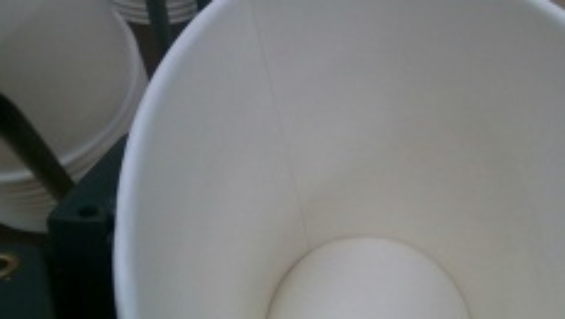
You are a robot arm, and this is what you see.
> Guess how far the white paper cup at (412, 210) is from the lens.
0.120 m or so.
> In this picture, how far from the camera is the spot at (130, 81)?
It's roughly 0.171 m from the lens.
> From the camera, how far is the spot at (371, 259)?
Close to 0.135 m.
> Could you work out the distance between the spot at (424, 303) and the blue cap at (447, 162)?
There isn't a blue cap in this view.
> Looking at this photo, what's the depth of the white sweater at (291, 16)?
I don't see any white sweater in this image.
